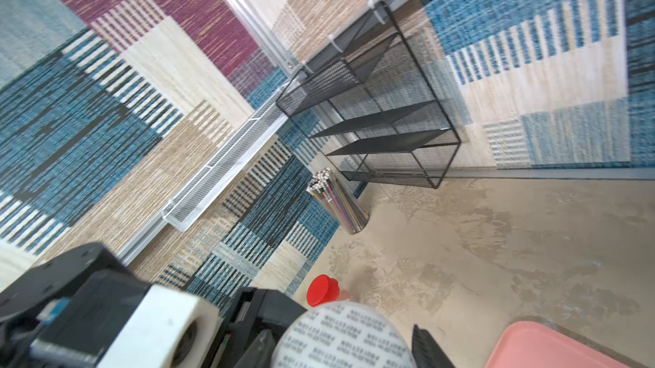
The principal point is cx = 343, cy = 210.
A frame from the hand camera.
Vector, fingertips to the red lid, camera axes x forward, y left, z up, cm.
(40.0, 4.4, -10.9)
